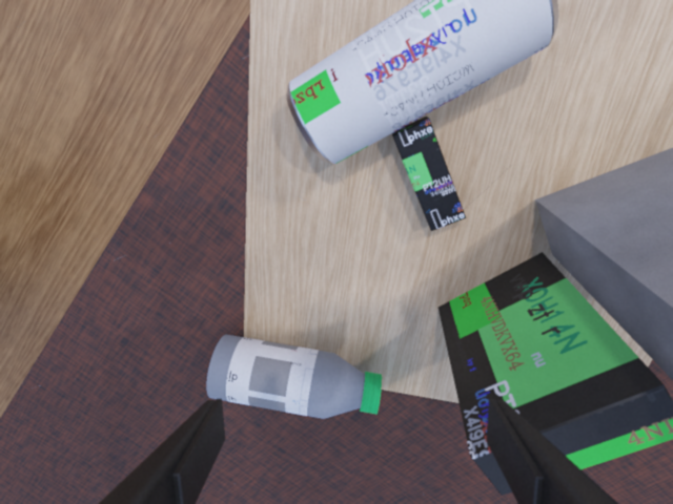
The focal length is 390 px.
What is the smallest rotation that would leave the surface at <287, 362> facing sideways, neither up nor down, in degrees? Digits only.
22
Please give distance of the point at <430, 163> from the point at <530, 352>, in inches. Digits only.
5
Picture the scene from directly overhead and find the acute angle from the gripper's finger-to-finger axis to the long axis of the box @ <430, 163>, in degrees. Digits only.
66
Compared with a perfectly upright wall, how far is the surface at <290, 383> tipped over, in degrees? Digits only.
56
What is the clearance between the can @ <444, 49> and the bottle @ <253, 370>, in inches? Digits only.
6
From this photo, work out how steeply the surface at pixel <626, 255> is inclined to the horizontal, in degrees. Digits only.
90
